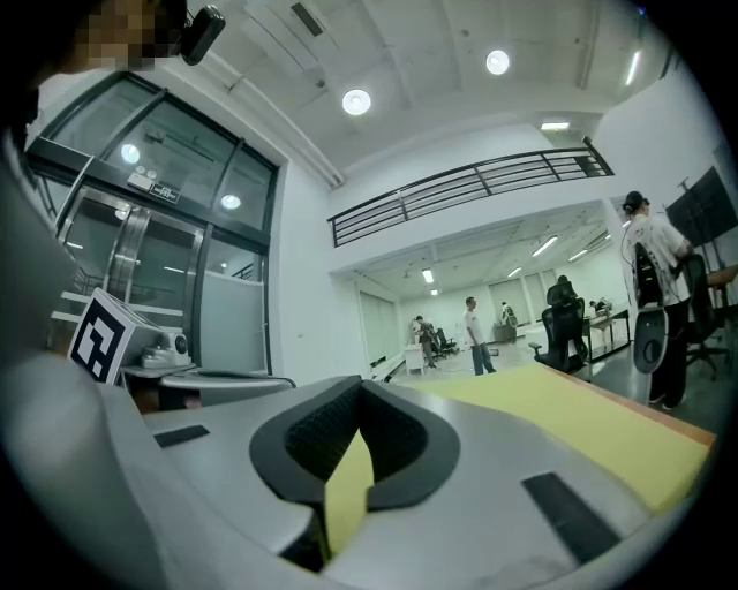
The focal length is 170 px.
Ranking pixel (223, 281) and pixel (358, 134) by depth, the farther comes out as pixel (358, 134).
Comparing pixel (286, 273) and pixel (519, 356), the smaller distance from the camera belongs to pixel (286, 273).
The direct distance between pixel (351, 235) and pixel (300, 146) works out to 2.1 metres.
